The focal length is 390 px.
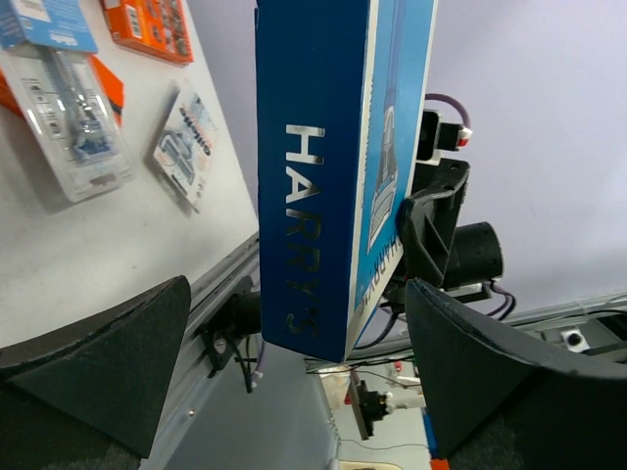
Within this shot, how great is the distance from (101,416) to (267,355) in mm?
625

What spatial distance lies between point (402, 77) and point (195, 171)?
17.54 inches

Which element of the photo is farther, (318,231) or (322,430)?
(322,430)

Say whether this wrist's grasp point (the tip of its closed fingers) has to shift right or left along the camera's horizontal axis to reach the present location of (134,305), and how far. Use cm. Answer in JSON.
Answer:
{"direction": "left", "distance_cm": 4.6}

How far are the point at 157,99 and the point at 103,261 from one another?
0.270m

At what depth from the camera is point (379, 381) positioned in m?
1.591

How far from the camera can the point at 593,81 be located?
28.18 inches

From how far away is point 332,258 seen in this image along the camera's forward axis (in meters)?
0.124

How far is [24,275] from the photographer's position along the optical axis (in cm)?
28.1

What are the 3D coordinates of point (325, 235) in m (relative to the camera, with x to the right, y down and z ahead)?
(0.004, -0.001, 0.122)

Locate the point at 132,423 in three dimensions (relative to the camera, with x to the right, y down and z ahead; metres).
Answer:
(-0.048, 0.049, 0.102)

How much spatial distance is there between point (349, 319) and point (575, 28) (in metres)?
0.843

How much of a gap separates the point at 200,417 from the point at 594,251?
2.698ft

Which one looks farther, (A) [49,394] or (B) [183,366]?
(B) [183,366]

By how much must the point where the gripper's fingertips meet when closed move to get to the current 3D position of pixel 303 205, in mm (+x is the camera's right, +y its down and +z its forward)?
(2, -28, -29)

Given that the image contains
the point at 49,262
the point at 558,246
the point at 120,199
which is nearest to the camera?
the point at 49,262

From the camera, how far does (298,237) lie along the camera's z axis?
125 mm

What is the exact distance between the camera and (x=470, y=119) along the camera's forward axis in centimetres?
76.3

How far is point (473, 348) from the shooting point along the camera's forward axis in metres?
0.086

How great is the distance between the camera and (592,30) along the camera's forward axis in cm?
69.5

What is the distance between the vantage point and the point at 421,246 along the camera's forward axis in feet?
0.741

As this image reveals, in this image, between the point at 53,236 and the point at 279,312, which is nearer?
the point at 279,312

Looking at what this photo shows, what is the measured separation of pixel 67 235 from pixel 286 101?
0.977 feet

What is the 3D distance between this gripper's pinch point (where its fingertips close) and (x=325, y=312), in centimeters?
2.1

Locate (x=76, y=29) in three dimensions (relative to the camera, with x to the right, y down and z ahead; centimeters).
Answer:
(-20.3, -18.1, 32.9)

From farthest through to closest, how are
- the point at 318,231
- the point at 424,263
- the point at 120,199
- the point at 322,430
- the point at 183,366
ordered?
the point at 322,430, the point at 183,366, the point at 120,199, the point at 424,263, the point at 318,231

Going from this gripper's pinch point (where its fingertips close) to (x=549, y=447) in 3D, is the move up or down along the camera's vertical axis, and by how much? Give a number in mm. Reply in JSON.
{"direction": "down", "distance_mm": 17}
